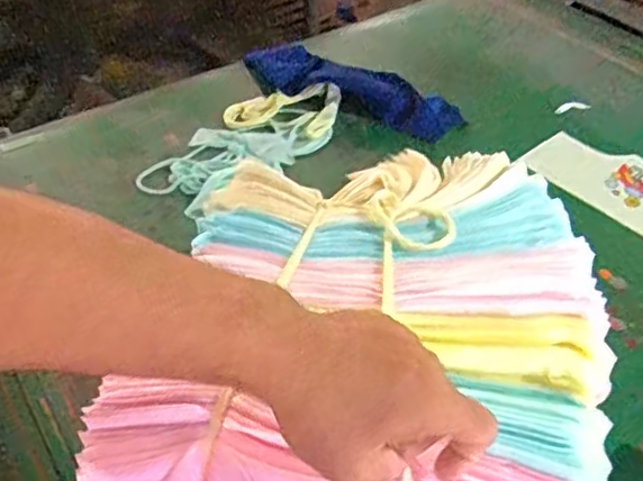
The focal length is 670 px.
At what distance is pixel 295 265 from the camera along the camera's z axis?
0.560 m

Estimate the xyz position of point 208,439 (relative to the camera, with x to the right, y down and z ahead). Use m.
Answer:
(-0.076, 0.134, 0.446)

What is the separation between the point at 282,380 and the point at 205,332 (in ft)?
0.165

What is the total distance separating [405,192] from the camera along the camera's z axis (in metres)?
0.613

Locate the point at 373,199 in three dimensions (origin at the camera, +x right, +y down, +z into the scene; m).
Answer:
(0.048, -0.037, 0.608)

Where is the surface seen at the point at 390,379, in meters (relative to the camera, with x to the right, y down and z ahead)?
(0.037, 0.074, 0.357)

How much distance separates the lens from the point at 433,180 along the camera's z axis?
631 millimetres

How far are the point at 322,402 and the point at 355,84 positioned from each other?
2.433ft

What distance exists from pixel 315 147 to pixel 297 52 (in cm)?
19.2

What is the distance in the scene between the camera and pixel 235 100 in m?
1.042

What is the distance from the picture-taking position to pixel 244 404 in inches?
18.32

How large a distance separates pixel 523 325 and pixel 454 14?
843 mm

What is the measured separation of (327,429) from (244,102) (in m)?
0.737

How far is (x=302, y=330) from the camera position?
1.159 ft

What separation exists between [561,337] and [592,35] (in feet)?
2.825

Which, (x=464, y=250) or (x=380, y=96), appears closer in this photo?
(x=464, y=250)

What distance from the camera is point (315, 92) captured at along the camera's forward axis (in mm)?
1019

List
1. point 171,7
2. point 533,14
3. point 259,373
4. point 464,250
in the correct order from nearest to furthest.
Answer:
point 259,373 < point 464,250 < point 533,14 < point 171,7

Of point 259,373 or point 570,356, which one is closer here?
point 259,373

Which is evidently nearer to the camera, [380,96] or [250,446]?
[250,446]

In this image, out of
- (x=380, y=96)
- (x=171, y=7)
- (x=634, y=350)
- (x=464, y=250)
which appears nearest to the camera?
(x=464, y=250)

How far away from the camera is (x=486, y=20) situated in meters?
1.183

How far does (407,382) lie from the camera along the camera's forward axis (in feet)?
1.175
